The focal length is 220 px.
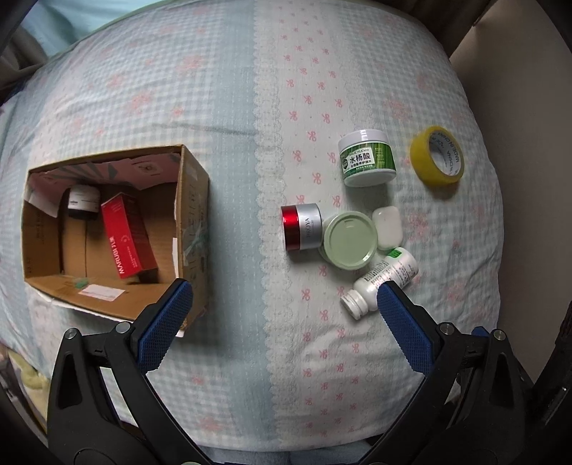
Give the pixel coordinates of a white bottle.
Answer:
[381, 277]

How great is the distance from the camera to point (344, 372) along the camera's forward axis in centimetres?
25.7

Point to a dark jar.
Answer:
[84,202]

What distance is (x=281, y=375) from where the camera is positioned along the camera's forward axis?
25.3 cm

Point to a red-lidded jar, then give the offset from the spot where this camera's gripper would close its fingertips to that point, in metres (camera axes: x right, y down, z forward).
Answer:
[302,231], offset (0.018, -0.022, 0.104)

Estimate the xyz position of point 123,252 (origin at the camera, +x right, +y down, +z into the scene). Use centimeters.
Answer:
(-19.9, 4.0, 21.5)

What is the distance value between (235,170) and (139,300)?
0.199 m

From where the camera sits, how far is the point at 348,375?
25.6 cm

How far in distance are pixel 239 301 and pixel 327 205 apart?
0.554 ft

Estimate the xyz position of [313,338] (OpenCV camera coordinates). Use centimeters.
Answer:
(3.7, 15.9, 26.6)

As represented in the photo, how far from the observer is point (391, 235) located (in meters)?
0.272

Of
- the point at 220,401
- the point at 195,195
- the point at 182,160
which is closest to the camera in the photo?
the point at 182,160

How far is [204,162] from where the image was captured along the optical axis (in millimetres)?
276

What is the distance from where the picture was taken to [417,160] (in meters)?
0.285

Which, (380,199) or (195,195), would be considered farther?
(380,199)

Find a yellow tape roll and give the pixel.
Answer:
[438,161]

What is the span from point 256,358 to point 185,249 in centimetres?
18.6

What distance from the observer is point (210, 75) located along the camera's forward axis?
0.283 meters

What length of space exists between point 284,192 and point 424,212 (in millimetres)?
218

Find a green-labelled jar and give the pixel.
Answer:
[368, 158]

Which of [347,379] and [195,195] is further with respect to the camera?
[347,379]

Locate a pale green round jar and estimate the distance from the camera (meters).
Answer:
(350, 240), 0.247 meters

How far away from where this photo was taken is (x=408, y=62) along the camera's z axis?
1.042 feet
